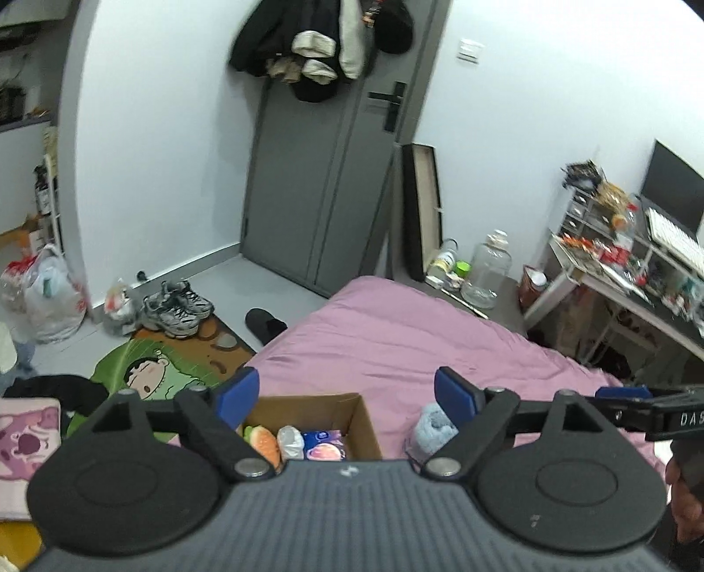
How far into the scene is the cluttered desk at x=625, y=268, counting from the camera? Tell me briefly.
About 72.5 cm from the camera.
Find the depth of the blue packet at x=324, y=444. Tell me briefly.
39.5 cm or so.
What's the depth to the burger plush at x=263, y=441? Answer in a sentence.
It's about 36.0 cm away.
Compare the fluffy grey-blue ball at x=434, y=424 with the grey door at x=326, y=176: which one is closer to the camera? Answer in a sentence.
The fluffy grey-blue ball is nearer the lens.
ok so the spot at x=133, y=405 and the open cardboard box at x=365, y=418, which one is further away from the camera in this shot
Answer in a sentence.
My answer is the open cardboard box at x=365, y=418.
